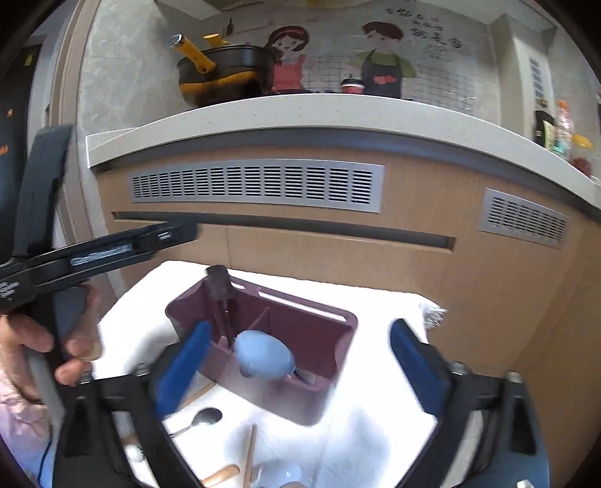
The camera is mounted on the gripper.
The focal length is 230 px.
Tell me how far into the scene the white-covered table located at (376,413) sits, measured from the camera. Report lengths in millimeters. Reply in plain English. Estimated at 209 mm.
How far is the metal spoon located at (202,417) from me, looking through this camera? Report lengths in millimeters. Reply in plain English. Somewhere near 199 mm.
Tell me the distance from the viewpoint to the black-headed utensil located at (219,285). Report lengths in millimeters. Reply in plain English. The black-headed utensil located at (219,285) sits about 258 mm away.
